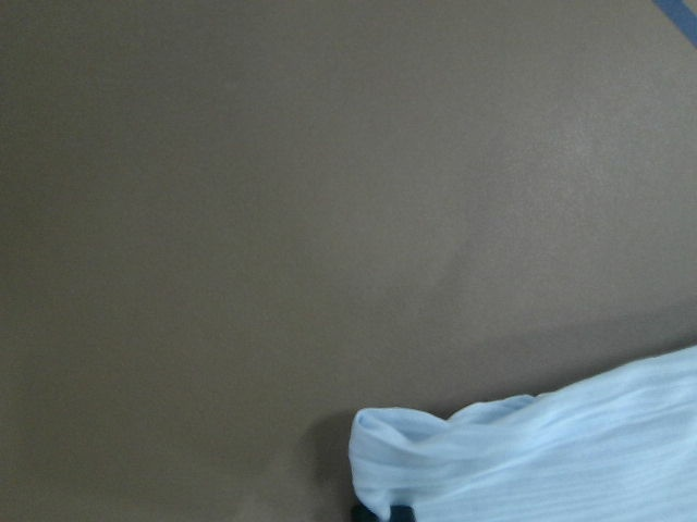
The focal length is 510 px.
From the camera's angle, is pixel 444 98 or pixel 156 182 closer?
pixel 156 182

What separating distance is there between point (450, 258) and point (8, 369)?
5.16 inches

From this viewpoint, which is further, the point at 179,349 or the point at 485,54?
the point at 485,54

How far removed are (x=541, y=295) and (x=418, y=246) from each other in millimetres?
47

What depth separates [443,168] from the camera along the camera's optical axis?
0.166m

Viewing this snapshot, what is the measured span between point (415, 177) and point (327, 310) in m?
0.051

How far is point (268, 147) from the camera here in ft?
0.502

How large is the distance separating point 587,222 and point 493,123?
0.159 ft

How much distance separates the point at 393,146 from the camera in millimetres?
162

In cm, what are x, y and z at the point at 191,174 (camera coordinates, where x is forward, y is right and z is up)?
(14.7, -4.6, 2.6)

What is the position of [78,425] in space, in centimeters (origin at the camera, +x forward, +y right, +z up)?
(13.8, -7.4, -4.4)

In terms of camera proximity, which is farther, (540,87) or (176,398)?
(540,87)

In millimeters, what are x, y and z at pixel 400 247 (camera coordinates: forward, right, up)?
(161, 16, 5)

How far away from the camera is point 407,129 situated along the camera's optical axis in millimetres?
164

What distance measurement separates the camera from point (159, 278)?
144 mm

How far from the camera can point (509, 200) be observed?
6.73 inches

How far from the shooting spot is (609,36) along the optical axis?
182 mm

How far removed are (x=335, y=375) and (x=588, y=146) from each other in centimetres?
11.9

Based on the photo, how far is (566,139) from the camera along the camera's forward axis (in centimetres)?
17.7

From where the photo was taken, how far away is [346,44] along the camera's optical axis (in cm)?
16.0

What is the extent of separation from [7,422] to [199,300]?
59mm
